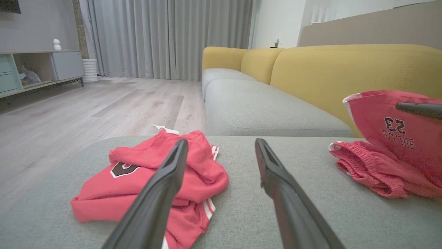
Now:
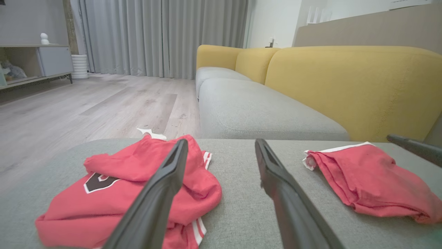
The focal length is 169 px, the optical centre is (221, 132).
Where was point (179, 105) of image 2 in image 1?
[186, 106]
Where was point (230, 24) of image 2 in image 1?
[235, 25]
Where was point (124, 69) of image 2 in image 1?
[132, 72]
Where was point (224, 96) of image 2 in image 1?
[229, 96]
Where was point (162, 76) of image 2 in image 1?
[169, 78]
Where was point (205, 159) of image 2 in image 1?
[213, 152]
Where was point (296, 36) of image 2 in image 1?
[300, 35]
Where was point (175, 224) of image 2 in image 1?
[189, 201]
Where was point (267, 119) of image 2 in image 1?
[271, 117]
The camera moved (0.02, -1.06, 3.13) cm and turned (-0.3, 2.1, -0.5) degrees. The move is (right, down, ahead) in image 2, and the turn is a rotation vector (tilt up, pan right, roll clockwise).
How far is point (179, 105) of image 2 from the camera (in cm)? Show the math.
Same point in image 1: (186, 106)
Lens distortion: small
Corrected for the turn = (186, 106) rotated by (0.3, -2.1, 0.5) degrees = (180, 105)
Parallax in x = 180 - 179 = 1 px, too small to triangulate
Depth ≈ 183.5 cm
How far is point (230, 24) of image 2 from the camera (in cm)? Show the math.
Same point in image 1: (235, 25)
Lens distortion: small
Corrected for the turn = (235, 25) rotated by (0.3, -2.1, 0.5) degrees = (230, 24)
Parallax in x = 230 - 230 = 0 px, too small to triangulate
Depth ≈ 327.5 cm
